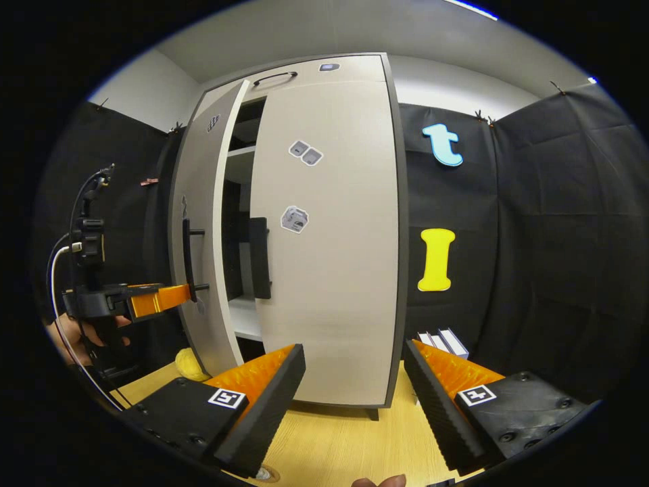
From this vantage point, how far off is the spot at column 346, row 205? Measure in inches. Close to 13.4in.
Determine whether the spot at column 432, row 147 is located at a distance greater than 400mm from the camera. yep
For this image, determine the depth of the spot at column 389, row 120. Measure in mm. It's about 319mm away.
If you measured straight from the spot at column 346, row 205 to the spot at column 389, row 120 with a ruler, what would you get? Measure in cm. My estimate is 19.9cm.
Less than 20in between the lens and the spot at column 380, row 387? yep
